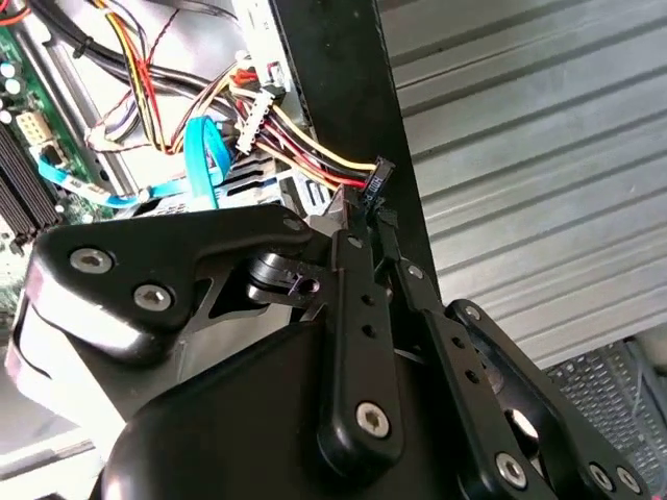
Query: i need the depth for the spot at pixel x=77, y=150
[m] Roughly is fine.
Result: The spot at pixel x=77, y=150 sits about 0.30 meters away.
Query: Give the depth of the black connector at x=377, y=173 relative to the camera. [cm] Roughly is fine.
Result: The black connector at x=377, y=173 sits about 15 centimeters away.
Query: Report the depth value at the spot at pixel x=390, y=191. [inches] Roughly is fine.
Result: The spot at pixel x=390, y=191 sits about 7 inches away.
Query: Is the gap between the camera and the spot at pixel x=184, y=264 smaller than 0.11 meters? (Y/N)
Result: Y
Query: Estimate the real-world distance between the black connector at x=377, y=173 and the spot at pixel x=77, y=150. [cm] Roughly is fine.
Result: Estimated: 26 centimeters.
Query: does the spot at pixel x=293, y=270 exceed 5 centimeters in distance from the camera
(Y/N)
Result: Y
